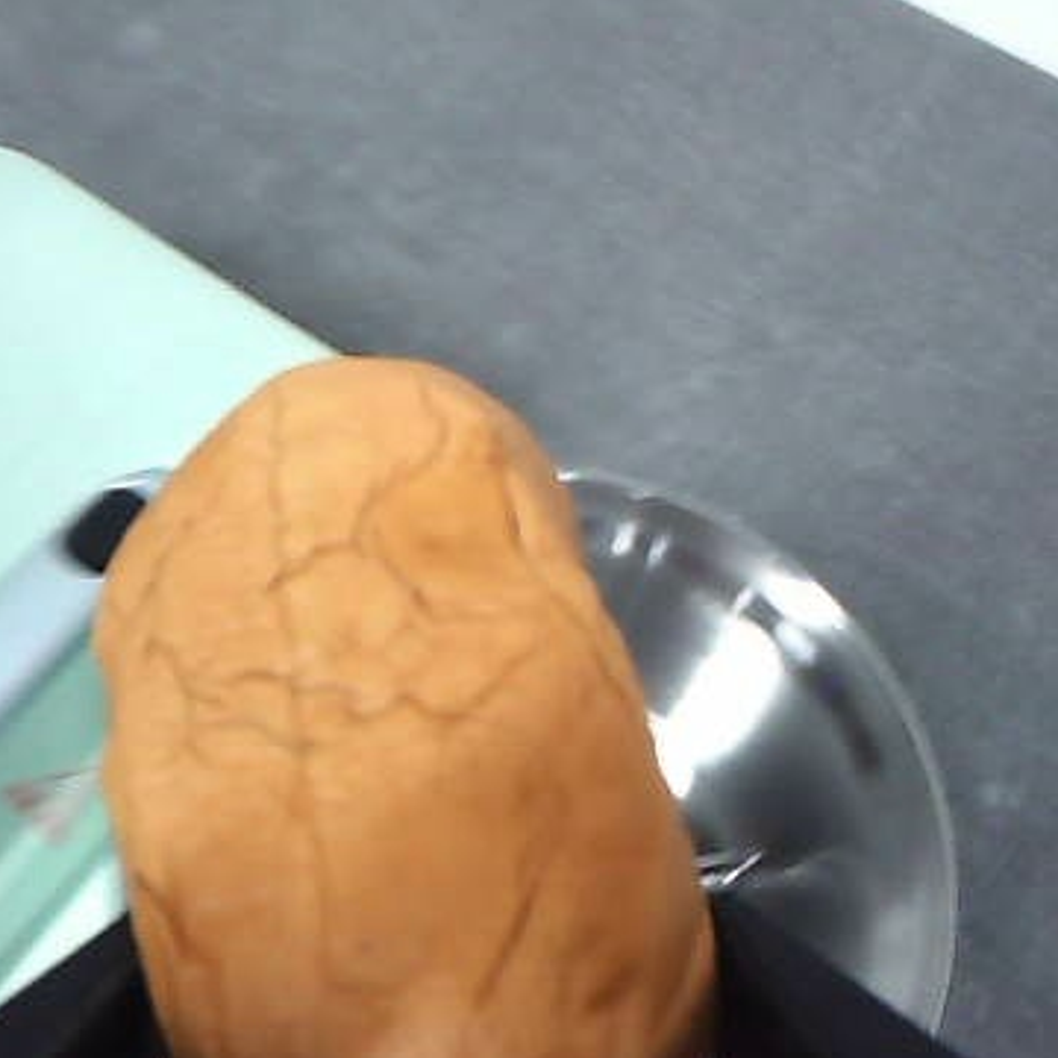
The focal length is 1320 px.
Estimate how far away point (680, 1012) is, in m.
0.101
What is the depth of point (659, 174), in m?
0.497
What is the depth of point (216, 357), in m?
0.347
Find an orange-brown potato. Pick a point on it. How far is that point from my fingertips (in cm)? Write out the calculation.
Where the fingertips would meet: at (442, 942), depth ≈ 12.3 cm
Orange-brown potato: at (424, 924), depth ≈ 8.7 cm
Forward = object depth − fingertip depth = 8.7 − 12.3 = -3.6 cm
Right of the fingertips ≈ -0.1 cm
Down from the fingertips ≈ -1.0 cm
Distance = √(forward² + right² + down²) = √((-3.6)² + (-0.1)² + (-1.0)²) = 3.7 cm
